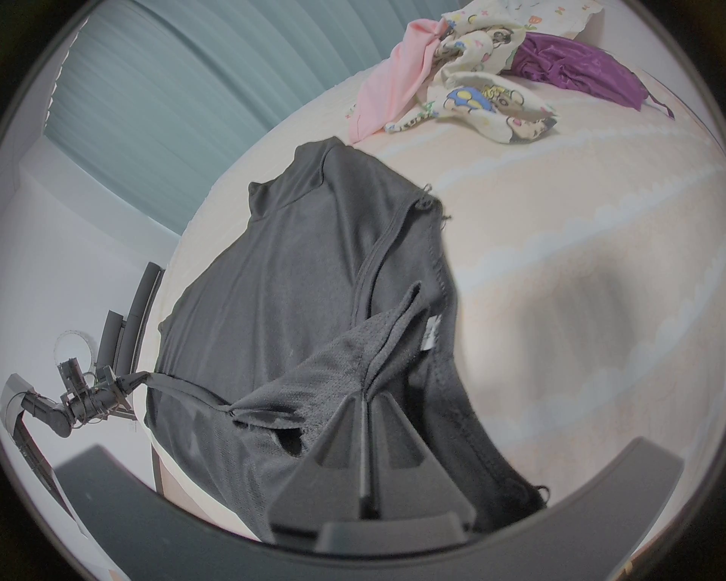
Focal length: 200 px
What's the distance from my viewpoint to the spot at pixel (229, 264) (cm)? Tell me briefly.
23.8 cm.
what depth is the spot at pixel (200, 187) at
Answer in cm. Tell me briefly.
Maybe 143.1 cm.
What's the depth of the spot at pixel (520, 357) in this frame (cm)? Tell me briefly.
7.1 cm from the camera.
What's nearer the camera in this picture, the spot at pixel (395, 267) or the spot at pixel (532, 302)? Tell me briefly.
It looks like the spot at pixel (532, 302) is nearer.
